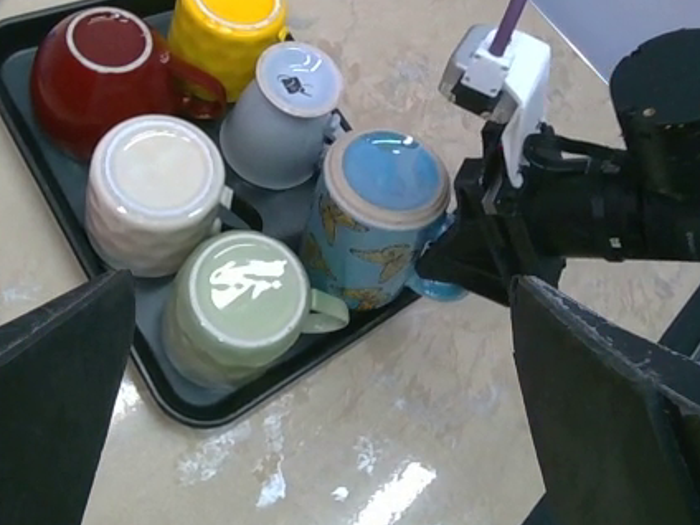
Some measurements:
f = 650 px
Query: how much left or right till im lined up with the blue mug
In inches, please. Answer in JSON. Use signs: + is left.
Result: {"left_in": -1.1}
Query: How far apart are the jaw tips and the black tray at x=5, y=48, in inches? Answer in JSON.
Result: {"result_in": 17.6}
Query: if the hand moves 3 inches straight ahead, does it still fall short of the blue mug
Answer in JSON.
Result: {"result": true}
